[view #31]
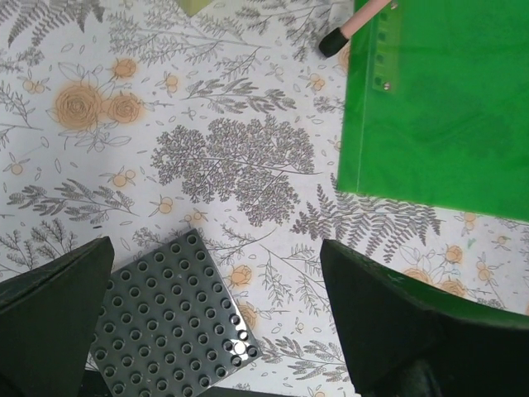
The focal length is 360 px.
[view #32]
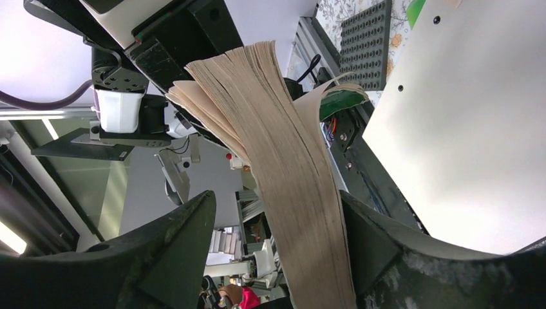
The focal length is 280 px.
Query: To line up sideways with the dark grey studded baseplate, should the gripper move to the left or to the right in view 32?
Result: Right.
